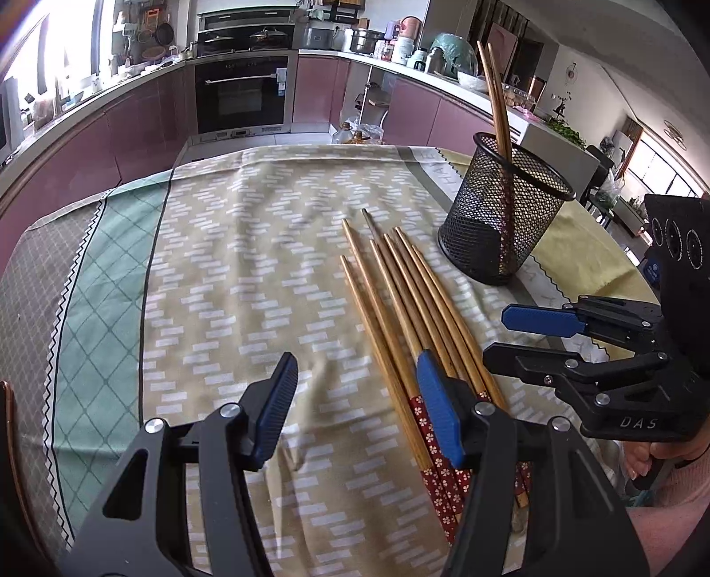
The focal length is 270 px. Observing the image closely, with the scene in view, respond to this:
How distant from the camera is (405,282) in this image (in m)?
0.189

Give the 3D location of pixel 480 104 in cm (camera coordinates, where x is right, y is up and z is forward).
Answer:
(39.0, 57.9, 65.8)

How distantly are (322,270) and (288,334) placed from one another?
0.177 feet

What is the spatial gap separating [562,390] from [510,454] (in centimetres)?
7.3

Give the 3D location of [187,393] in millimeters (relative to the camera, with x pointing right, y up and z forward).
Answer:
(-90, -56, 116)

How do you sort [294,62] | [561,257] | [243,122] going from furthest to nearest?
[243,122], [294,62], [561,257]

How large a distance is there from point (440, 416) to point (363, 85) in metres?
1.939

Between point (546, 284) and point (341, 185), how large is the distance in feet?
0.753

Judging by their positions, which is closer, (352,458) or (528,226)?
(352,458)

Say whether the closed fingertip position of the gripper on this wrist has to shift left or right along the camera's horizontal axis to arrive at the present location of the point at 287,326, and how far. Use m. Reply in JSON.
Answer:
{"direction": "left", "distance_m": 0.041}

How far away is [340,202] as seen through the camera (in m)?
0.242

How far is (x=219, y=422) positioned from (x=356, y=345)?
9.8cm

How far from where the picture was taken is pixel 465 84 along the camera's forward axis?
0.834 meters

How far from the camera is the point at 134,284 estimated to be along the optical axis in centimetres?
14.8

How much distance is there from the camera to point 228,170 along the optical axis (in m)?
0.245

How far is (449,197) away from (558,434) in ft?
0.911

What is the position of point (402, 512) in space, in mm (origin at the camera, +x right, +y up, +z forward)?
(22, -109, 97)

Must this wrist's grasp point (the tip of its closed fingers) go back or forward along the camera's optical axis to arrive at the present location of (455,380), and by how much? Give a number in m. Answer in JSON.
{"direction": "back", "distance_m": 0.037}

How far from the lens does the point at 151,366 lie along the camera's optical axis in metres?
0.119

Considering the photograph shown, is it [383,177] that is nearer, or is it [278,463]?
[278,463]

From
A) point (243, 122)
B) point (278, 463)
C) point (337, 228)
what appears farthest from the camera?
point (243, 122)

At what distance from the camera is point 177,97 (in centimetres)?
136.4

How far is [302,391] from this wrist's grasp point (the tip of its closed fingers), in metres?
0.034

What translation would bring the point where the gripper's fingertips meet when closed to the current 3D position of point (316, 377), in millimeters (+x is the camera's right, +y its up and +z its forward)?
(-21, -13, 8)

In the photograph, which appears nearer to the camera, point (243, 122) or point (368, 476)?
point (368, 476)

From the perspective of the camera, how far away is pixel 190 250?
176mm

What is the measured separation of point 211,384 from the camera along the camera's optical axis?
4.84 inches
